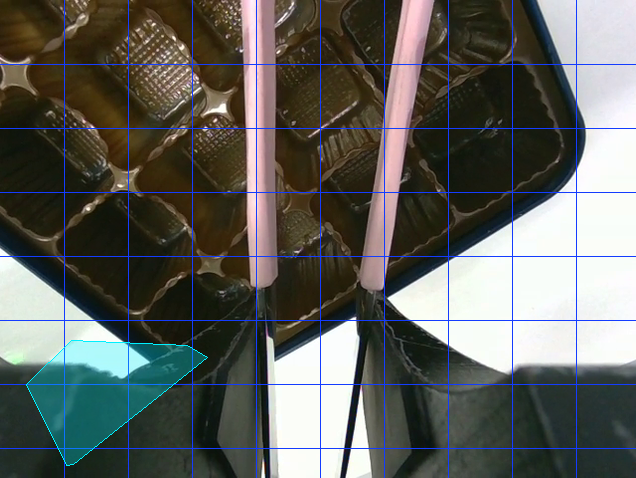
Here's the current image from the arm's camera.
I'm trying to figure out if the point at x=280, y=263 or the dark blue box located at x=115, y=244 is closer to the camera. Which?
the dark blue box located at x=115, y=244

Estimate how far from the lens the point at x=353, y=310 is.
171 mm

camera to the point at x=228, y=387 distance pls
72 mm

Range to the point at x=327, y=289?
181 mm

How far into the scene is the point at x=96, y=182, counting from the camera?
185 mm

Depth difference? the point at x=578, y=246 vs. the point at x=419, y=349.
141 mm

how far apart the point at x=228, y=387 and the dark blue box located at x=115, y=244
134 mm

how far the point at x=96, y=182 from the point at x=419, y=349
159 mm

